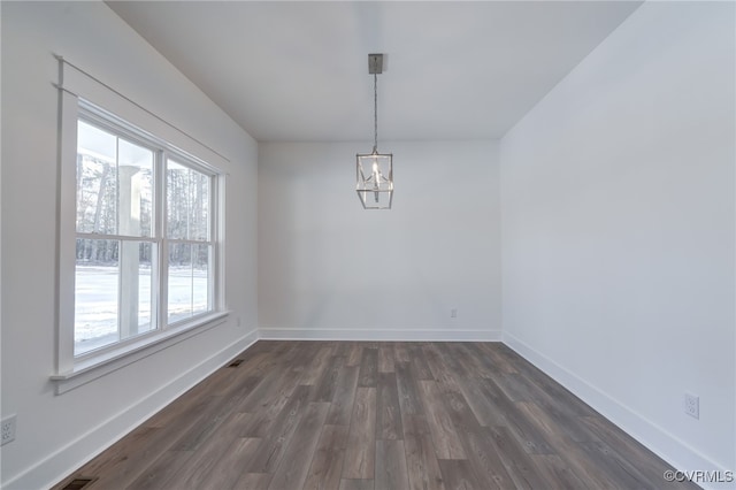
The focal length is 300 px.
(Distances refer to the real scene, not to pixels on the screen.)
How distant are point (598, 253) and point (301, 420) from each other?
8.58ft

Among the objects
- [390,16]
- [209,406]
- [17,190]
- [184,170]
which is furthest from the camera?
[184,170]

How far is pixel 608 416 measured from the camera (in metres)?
2.24

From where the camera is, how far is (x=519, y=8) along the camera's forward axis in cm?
197

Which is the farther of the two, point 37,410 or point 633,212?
point 633,212

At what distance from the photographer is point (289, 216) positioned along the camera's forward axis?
4422 millimetres

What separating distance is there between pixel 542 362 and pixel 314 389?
2.35 meters

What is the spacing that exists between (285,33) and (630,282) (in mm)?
3004

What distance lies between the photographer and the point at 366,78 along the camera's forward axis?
9.04 feet

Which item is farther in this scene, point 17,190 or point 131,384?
point 131,384

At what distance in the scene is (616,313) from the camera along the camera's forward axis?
2.21 metres

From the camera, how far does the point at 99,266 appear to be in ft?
6.58

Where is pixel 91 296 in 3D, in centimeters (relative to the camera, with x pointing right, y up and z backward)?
(-177, -33, -195)

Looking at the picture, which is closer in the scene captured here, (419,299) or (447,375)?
(447,375)

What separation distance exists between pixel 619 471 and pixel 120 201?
142 inches

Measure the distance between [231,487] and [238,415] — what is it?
753 mm

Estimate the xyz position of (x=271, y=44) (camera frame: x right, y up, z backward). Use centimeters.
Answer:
(-73, 153, -233)

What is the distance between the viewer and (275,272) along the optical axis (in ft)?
14.5

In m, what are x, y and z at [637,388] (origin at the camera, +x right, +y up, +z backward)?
(1.79, -0.95, -2.02)

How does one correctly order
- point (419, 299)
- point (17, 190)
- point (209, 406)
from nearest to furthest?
point (17, 190), point (209, 406), point (419, 299)

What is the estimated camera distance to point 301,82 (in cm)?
284

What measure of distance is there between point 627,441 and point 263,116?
4360 mm

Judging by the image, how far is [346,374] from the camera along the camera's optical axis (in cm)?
310
